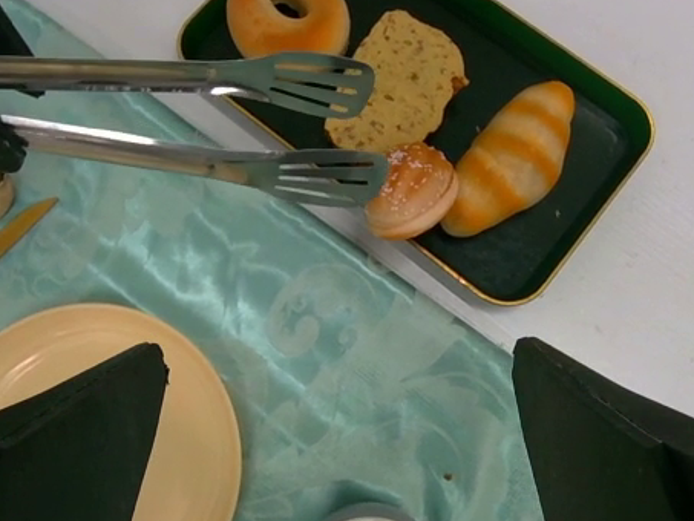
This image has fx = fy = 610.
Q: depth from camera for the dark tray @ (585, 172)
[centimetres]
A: about 42.8 centimetres
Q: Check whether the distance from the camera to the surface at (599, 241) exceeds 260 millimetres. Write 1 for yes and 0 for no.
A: 1
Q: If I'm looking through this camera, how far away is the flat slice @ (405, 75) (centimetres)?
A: about 42.0 centimetres
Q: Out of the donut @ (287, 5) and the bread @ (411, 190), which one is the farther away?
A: the donut
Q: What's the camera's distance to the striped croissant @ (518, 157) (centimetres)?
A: about 39.1 centimetres
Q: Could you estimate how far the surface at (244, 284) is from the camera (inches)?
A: about 16.2 inches
